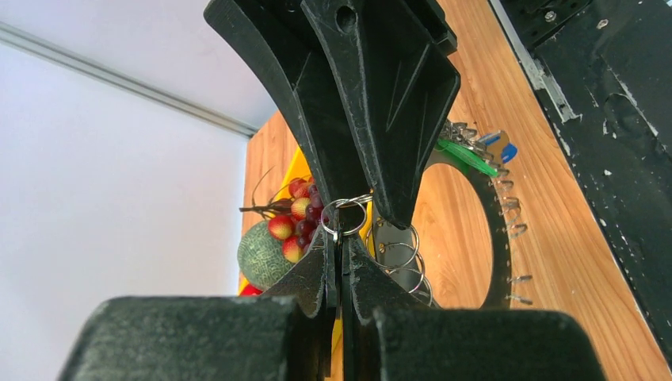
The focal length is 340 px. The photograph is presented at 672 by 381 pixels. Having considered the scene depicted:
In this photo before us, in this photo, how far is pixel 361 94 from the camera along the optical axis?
127 mm

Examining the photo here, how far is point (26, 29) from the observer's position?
721mm

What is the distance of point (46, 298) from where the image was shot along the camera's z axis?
1.933 feet

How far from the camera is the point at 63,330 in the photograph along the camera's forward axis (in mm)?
587

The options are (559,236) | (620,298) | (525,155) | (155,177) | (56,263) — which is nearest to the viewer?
(620,298)

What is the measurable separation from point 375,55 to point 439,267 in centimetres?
31.3

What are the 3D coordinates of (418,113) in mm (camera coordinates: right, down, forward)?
(34, -36, 154)

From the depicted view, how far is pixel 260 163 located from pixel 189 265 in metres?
0.299

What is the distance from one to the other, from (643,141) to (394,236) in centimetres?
26.4

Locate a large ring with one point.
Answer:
(498, 238)

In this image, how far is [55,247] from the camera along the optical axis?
2.055 ft

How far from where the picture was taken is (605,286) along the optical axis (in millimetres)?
275

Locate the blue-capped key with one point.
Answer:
[505,151]

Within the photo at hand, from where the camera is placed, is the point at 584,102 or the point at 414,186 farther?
the point at 584,102

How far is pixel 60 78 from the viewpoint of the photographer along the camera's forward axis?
0.758 m

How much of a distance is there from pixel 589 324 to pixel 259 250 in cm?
40.6

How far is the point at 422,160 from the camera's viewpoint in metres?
0.146

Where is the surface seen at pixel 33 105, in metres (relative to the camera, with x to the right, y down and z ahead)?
(-0.638, -0.181, 0.700)

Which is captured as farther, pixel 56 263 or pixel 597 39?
pixel 56 263

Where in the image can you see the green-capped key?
[463,155]
